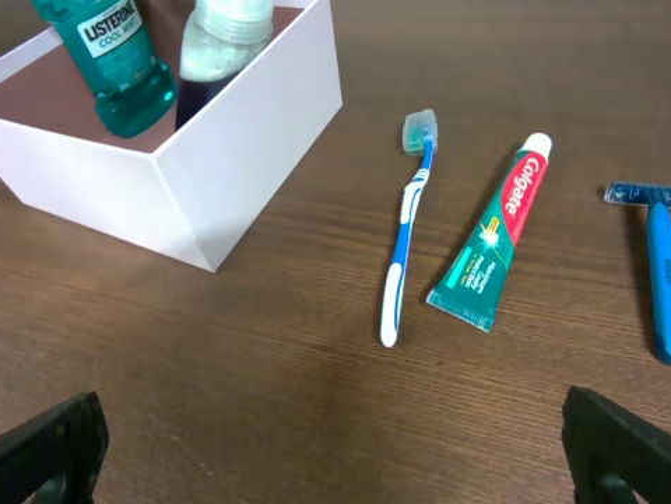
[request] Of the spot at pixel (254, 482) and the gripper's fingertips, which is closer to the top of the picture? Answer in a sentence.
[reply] The gripper's fingertips are nearer the top of the picture than the spot at pixel (254, 482).
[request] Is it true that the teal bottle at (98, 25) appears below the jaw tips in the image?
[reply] No.
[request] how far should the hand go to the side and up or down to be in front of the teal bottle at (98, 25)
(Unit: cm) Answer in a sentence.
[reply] The offset is 16.6 centimetres to the left and 8.4 centimetres up.
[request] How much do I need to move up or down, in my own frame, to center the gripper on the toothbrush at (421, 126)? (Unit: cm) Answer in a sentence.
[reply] Move 1.7 centimetres up.
